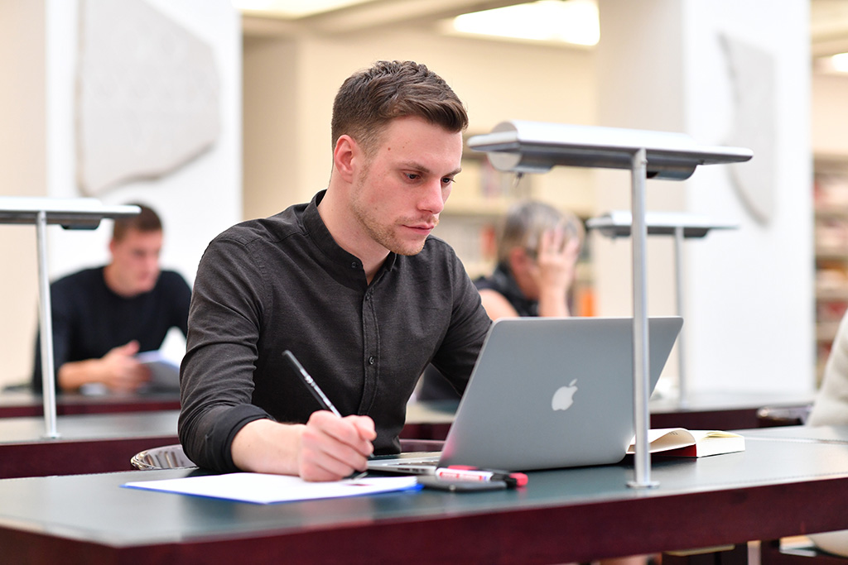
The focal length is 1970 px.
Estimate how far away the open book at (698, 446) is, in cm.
289.6
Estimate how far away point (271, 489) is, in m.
2.539
